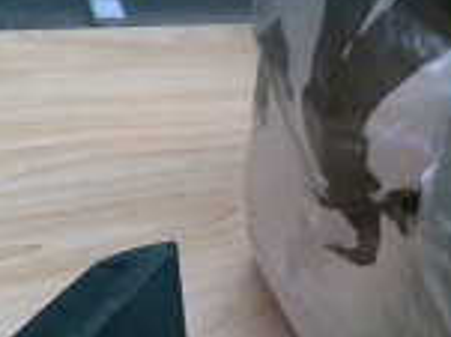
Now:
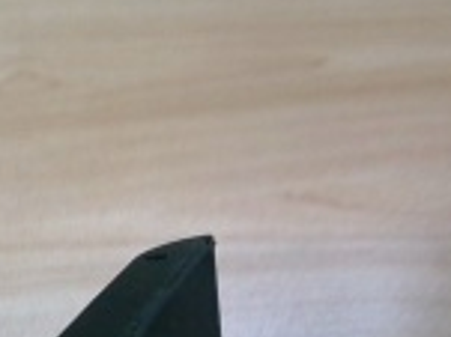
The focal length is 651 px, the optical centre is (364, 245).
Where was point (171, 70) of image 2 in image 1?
out of view
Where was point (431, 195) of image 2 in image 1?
out of view
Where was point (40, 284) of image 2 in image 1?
out of view
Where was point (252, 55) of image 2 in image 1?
out of view
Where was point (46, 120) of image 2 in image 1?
out of view
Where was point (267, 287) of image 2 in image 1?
out of view
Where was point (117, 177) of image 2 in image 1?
out of view
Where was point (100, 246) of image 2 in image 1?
out of view
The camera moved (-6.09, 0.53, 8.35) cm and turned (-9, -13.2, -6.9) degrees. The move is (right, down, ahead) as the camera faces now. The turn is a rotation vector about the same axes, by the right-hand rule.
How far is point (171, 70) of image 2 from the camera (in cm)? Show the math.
Same point in image 1: out of view, so can't triangulate
Estimated depth ≈ 22.4 cm
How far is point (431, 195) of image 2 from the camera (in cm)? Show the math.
Same point in image 1: out of view, so can't triangulate
Estimated depth ≈ 21.7 cm
